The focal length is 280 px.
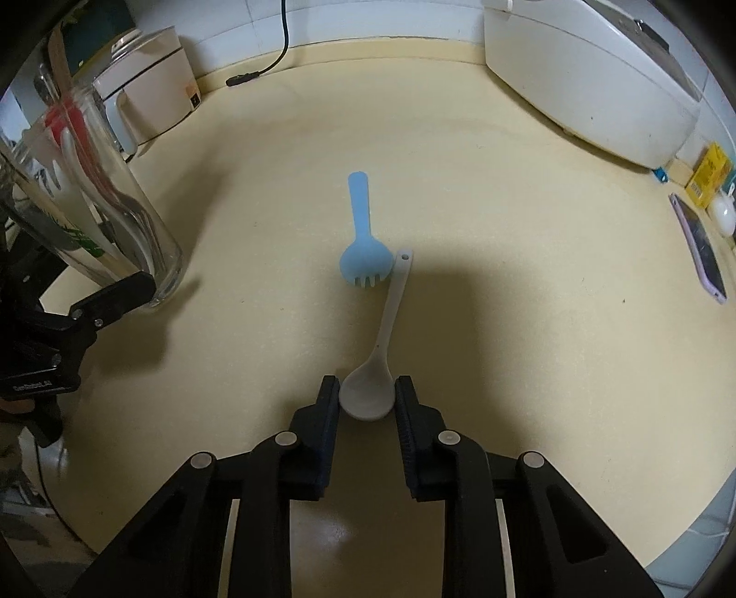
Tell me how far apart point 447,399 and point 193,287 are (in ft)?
0.580

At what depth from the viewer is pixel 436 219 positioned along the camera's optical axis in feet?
0.581

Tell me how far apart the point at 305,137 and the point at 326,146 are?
35 mm

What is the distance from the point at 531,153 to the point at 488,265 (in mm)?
160

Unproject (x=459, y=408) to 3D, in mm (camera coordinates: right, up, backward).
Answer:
(46, -45, -129)

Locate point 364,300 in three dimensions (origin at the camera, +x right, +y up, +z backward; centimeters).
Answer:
(0.0, 0.9, -15.6)

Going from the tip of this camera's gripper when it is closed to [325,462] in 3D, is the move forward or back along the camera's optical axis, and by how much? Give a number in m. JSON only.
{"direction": "back", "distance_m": 0.055}

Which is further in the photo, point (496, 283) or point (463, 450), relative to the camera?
point (496, 283)

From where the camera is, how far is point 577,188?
187mm

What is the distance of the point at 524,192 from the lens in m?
0.185

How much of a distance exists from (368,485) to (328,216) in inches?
6.46

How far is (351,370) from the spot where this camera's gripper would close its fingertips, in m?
0.018

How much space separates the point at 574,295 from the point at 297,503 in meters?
0.200

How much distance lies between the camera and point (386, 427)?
0.128 meters

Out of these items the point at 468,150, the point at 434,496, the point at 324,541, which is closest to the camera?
the point at 434,496

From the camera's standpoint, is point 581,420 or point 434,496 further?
point 581,420

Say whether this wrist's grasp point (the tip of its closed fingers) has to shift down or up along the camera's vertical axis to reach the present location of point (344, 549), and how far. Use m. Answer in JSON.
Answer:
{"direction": "down", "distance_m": 0.077}

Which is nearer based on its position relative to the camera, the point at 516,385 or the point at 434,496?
the point at 434,496

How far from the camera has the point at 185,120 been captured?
1.075ft

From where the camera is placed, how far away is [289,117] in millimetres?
262

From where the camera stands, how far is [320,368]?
144 mm

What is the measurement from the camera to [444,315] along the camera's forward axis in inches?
5.89

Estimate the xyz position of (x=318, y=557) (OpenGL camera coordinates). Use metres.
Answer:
(-0.023, -0.120, -0.103)

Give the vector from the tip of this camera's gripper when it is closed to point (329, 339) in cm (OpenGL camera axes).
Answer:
(-2.0, 2.4, -2.0)

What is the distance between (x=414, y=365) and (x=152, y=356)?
0.564ft

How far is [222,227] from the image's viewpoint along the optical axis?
19.4 centimetres

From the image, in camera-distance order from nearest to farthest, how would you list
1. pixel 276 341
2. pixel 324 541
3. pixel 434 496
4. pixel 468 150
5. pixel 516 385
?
pixel 434 496 → pixel 324 541 → pixel 516 385 → pixel 276 341 → pixel 468 150
